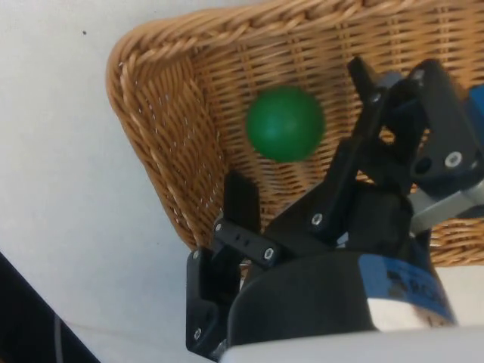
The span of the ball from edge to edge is 4.5 cm.
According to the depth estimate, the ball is 24.9 cm from the camera.
